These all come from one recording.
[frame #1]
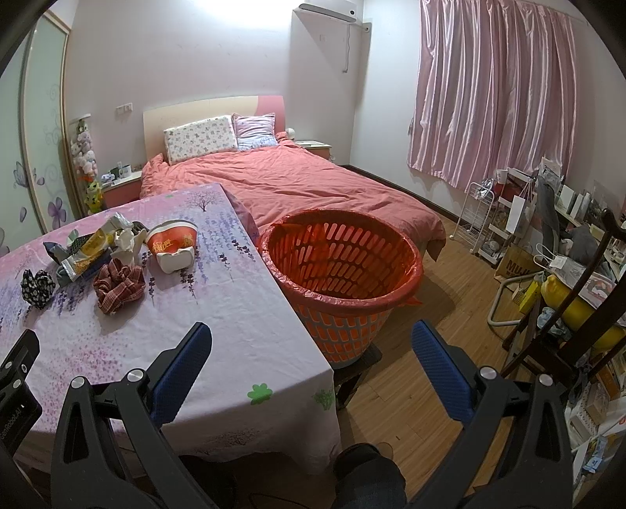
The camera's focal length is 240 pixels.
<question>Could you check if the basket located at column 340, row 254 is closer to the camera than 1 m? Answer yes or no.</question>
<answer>yes</answer>
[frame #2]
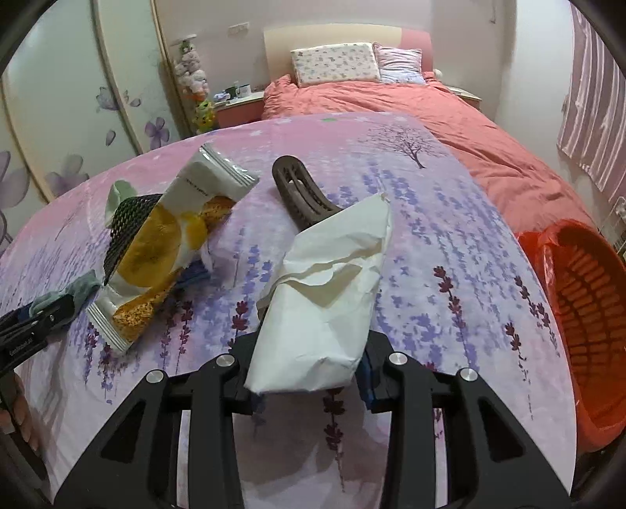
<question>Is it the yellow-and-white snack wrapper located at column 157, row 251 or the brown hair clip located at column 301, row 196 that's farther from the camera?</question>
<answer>the brown hair clip</answer>
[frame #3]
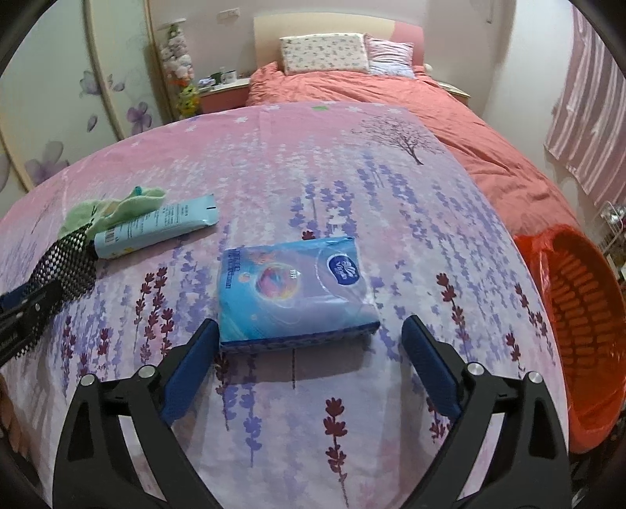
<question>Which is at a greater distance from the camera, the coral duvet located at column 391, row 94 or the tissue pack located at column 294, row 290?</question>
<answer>the coral duvet</answer>
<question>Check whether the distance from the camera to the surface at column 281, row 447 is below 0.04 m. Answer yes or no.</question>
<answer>no</answer>
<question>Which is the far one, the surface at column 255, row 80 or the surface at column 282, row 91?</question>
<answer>the surface at column 255, row 80</answer>
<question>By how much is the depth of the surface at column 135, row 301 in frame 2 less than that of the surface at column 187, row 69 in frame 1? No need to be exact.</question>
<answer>1.5 m</answer>
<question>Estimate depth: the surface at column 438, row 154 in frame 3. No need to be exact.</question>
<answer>0.2 m</answer>
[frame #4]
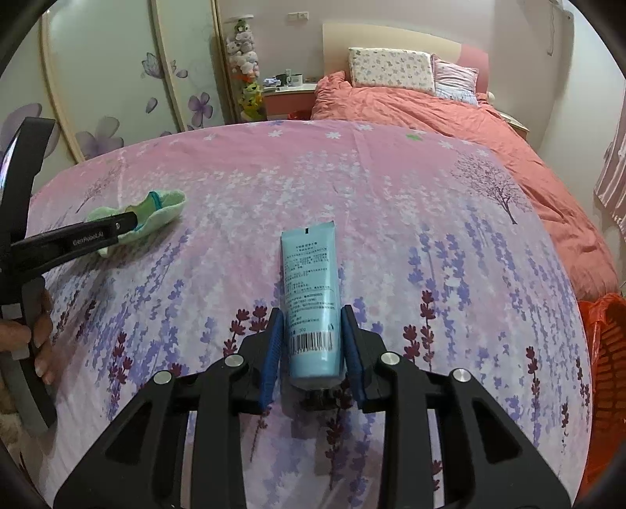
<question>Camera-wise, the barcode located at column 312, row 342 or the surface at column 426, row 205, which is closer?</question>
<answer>the barcode located at column 312, row 342</answer>
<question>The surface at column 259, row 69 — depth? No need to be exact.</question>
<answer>1.6 m</answer>
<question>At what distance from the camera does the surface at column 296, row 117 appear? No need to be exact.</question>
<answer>1.6 m</answer>
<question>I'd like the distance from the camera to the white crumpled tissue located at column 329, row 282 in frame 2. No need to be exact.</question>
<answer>0.1 m</answer>
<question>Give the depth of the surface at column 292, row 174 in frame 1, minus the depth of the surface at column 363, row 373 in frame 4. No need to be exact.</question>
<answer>1.5 m</answer>
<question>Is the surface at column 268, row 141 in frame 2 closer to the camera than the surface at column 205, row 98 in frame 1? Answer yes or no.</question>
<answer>yes</answer>
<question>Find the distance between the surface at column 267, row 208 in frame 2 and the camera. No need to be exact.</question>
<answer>0.2 m</answer>
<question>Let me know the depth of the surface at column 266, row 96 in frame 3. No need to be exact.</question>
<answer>1.1 m</answer>
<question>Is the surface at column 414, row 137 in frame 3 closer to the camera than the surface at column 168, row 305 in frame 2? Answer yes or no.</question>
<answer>no</answer>
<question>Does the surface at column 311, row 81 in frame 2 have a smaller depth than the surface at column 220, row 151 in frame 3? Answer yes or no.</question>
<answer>no</answer>
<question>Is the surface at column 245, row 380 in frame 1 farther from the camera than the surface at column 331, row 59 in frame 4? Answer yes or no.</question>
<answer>no</answer>
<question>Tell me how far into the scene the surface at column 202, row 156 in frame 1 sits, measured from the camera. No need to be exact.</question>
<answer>1.9 m</answer>
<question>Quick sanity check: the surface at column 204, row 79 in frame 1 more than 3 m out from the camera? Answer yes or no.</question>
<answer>no</answer>
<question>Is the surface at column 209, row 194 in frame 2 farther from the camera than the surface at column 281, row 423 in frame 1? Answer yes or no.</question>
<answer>no</answer>
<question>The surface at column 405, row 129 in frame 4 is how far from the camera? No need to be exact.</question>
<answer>0.3 m</answer>
